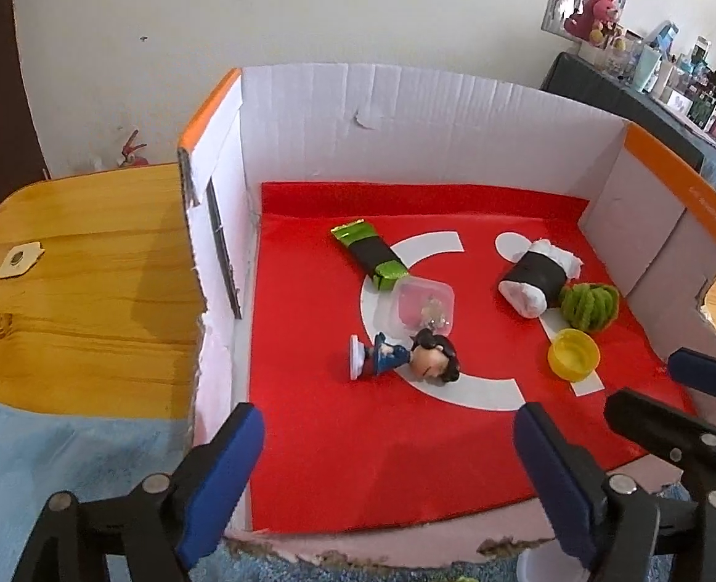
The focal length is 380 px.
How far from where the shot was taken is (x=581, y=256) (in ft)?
0.84

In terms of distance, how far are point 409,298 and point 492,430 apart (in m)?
0.08

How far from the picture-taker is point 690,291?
0.571 ft

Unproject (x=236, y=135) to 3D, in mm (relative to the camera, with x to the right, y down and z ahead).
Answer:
(-69, -87, 193)

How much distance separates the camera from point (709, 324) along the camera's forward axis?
158 mm

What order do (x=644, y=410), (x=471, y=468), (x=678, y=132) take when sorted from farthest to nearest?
1. (x=678, y=132)
2. (x=471, y=468)
3. (x=644, y=410)

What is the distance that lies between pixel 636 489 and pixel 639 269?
8.79 inches

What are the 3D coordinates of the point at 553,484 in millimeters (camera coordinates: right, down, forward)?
(47, 47, 74)

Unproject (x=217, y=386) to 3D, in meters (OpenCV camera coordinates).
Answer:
(-0.058, 0.039, 0.145)

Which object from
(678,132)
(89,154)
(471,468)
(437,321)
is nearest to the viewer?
(471,468)

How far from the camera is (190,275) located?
0.746 ft

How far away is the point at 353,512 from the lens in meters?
0.13

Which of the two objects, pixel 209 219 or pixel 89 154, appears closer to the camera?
pixel 209 219

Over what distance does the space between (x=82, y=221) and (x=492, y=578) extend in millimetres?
374

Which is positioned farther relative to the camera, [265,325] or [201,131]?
[265,325]

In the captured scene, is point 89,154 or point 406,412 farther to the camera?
point 89,154

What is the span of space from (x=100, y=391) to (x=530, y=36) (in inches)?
52.56

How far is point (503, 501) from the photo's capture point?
0.449 ft

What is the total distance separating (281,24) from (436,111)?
964 millimetres

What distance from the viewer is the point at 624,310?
223 millimetres

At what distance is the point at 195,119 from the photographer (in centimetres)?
11.8

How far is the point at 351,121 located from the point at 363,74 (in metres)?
0.03

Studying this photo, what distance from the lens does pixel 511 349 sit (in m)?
0.20
